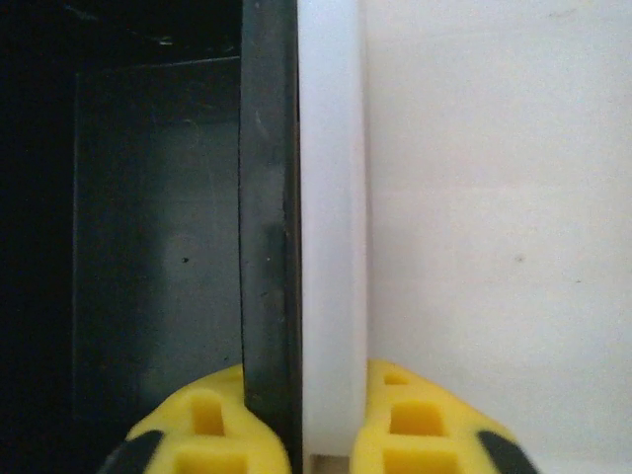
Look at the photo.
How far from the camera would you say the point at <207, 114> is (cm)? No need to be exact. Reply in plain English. The camera is separated from the point at <207, 114> by 16 centimeters.
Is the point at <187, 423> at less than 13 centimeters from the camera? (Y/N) Y.
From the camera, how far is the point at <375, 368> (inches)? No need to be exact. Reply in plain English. The point at <375, 368> is at a depth of 3 inches.
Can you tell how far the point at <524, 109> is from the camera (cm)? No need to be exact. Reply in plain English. Looking through the camera, the point at <524, 109> is about 14 centimeters away.
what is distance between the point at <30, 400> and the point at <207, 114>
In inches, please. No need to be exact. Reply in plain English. Measured point to point, the point at <30, 400> and the point at <207, 114> are 5 inches apart.
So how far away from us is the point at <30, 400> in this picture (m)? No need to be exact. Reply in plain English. The point at <30, 400> sits 0.16 meters from the camera.
